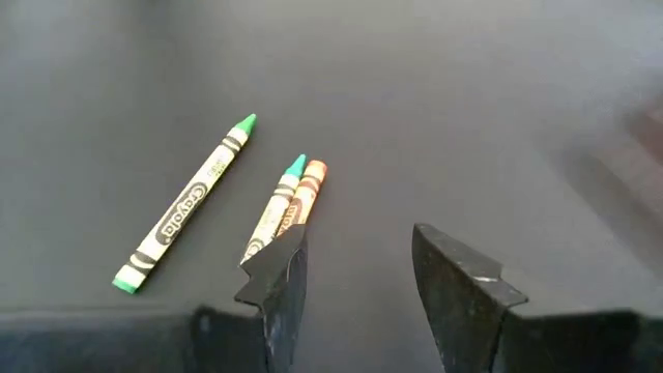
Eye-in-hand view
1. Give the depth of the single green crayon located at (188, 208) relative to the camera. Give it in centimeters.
about 13.3cm
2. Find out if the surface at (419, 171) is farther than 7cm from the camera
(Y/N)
Y
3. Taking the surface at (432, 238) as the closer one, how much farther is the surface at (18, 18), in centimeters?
about 11.1cm
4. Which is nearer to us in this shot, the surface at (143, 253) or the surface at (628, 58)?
the surface at (143, 253)
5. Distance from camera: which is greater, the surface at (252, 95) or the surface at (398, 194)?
the surface at (252, 95)
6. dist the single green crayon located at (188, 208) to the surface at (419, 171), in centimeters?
about 10.0cm
